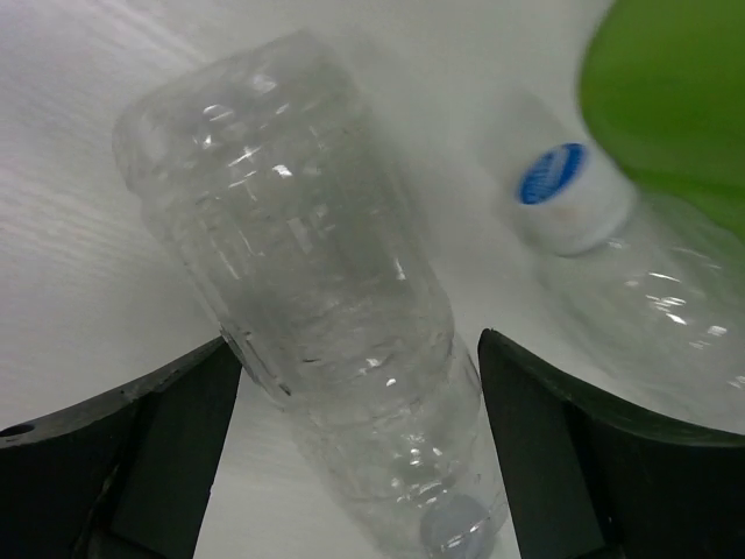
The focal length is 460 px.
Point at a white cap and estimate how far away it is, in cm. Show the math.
Position in the image: (570, 198)
Edges: (531, 237), (611, 162)
Apparent span = √((611 − 531)² + (237 − 162)²) = 110 px
Actual span ≈ 3.5 cm
Distance = focal length × actual span / apparent span = 460 × 3.5 / 110 = 14.6 cm
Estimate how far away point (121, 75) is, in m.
0.135
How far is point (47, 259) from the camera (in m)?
0.146
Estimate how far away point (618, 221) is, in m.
0.144
